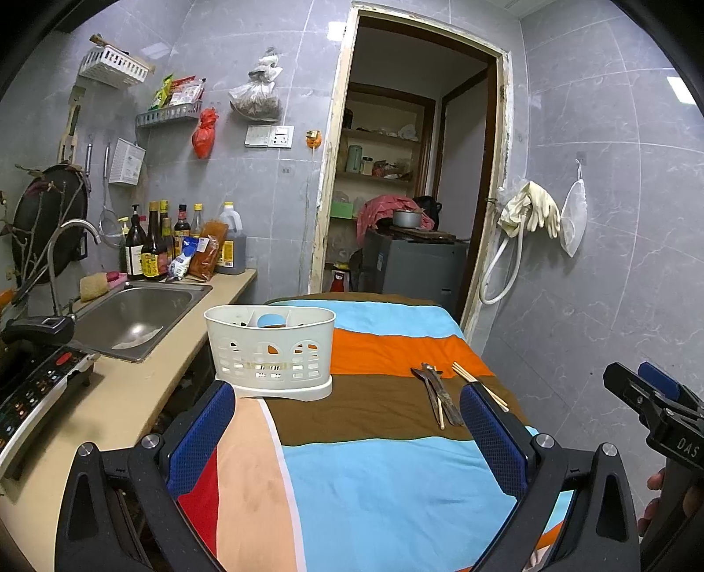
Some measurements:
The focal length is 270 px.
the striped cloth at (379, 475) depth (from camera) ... 10.5 in
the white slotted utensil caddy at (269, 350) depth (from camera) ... 13.6 in
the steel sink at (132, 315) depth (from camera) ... 26.7 in
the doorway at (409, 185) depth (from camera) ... 84.6 in
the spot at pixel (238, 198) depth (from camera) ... 34.5 in
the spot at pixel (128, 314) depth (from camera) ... 26.2 in
